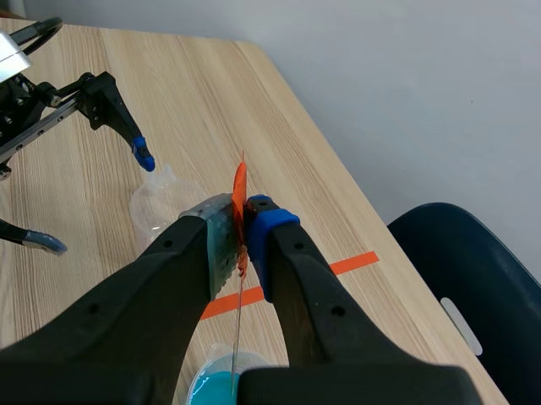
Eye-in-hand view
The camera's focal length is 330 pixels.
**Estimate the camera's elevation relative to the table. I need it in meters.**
It's 0.418 m up.

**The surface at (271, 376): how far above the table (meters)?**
It's 0.372 m up.

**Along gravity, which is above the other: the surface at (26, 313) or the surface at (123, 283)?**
The surface at (123, 283) is higher.

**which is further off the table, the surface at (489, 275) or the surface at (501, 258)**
The surface at (501, 258) is higher.

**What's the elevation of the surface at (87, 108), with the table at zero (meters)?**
Its height is 0.196 m.

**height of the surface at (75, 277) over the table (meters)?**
Its height is 0.000 m.

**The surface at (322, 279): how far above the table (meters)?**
It's 0.356 m up.

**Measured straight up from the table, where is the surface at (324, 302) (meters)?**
Its height is 0.359 m.

